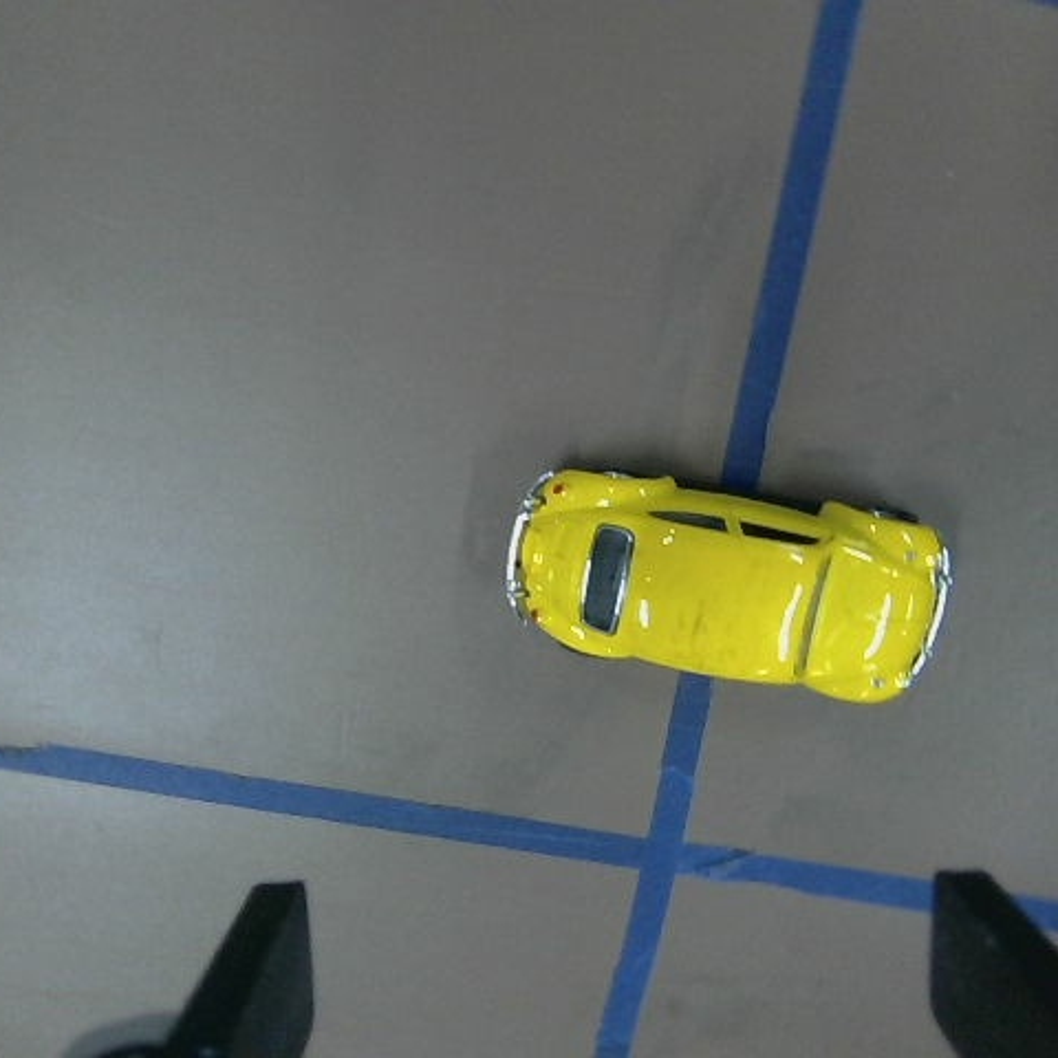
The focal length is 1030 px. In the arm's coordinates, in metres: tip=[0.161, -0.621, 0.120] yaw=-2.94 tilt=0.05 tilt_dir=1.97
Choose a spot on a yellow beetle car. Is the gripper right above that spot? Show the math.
Yellow beetle car: pixel (657, 571)
Spot straight below the gripper: (577, 668)
Gap right in the image: about 0.017 m
Gap up in the image: about 0.034 m
Image right, in the arm's axes = (cos(yaw), sin(yaw)) = (cos(-2.94), sin(-2.94)) = (-0.980, -0.200)
Image up, in the arm's axes = (-sin(yaw), cos(yaw)) = (0.200, -0.980)
Move = gap right * image right + gap up * image up = 0.017 * (-0.980, -0.200) + 0.034 * (0.200, -0.980) = (-0.010, -0.037) m
Goal = tip + move = (0.161, -0.621) + (-0.010, -0.037) = (0.151, -0.658) m
Length of the move = sqrt((-0.010)^2 + (-0.037)^2) = 0.038 m
Lined up (within 0.02 m)? 0.038 >= 0.02, so no
